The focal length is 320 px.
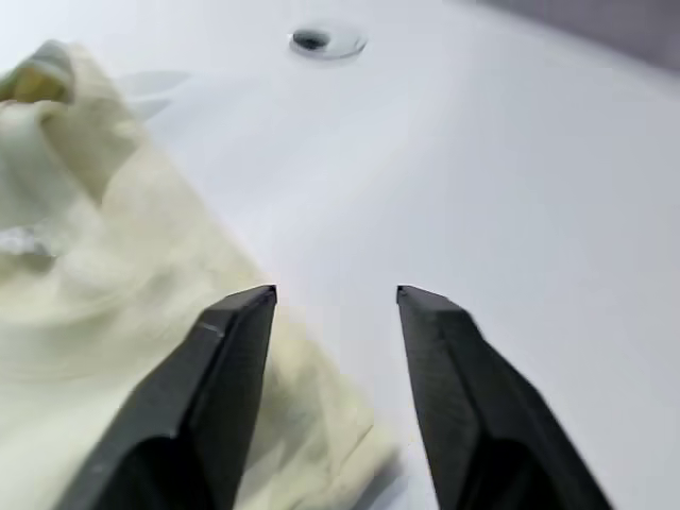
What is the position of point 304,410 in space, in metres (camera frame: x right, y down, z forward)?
(-0.012, 0.045, 0.106)

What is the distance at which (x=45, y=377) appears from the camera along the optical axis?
0.370 feet

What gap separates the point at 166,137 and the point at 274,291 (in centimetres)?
15.7

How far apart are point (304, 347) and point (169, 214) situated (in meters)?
0.10

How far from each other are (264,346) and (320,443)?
0.04m

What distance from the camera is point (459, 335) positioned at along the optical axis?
2.65 inches

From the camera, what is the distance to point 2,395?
10.9cm

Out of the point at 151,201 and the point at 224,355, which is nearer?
the point at 224,355

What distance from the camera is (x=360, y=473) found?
0.316ft

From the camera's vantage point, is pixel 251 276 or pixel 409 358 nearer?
pixel 409 358

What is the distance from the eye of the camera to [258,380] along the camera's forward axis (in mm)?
83

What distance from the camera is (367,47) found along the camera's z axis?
0.888 feet

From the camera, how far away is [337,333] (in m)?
0.13

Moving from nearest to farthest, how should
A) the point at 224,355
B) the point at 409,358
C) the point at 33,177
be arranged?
the point at 224,355 → the point at 409,358 → the point at 33,177

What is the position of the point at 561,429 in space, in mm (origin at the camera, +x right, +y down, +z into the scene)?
(40, 29, 58)

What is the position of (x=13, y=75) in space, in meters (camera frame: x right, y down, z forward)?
(-0.166, -0.100, 0.159)

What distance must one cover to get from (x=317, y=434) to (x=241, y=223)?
102 millimetres

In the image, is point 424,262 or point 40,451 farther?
point 424,262

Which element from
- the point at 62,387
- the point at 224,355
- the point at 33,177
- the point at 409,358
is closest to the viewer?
the point at 224,355

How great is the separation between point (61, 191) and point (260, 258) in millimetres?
99

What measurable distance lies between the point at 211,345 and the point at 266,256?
0.280 feet

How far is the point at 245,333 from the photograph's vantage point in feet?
0.24

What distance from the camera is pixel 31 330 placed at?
0.12 m
